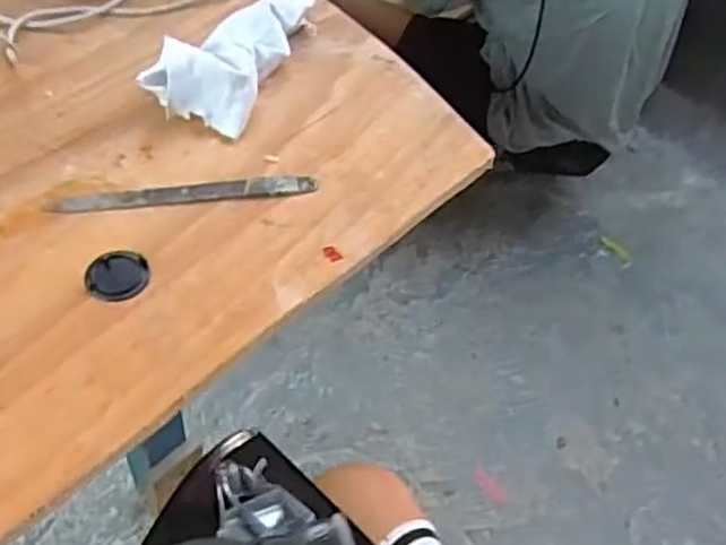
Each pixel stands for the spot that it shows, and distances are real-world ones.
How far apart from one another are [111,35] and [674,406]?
1.119 meters

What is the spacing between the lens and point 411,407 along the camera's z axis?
1208mm

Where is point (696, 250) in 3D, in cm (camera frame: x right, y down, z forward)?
(70.5, -4.7, 157.9)

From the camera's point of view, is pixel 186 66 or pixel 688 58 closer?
pixel 186 66

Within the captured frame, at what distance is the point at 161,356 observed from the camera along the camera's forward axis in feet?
1.172

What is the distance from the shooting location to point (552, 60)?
3.830ft

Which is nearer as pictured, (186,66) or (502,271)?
(186,66)

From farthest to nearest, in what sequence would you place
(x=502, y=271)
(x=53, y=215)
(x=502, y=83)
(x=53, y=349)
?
1. (x=502, y=271)
2. (x=502, y=83)
3. (x=53, y=215)
4. (x=53, y=349)

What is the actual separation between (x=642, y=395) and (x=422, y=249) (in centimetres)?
46.4

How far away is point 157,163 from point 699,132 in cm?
164.8

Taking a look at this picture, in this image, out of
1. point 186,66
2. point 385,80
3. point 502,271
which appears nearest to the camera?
point 186,66

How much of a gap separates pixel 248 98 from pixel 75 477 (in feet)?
0.805

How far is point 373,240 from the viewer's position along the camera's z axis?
0.416 metres

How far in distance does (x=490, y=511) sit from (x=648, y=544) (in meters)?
0.241

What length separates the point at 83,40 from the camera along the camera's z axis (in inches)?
19.52

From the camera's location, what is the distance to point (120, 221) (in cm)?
40.6

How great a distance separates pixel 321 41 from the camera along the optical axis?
527 mm

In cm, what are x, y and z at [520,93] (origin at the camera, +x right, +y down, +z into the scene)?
(26.1, -29.6, 123.4)

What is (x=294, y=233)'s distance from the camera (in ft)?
1.364

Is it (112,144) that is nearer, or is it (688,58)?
(112,144)

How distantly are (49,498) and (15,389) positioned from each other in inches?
2.19

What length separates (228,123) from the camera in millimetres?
455

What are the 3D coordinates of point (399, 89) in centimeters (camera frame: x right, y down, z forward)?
(2.4, -12.1, 49.6)
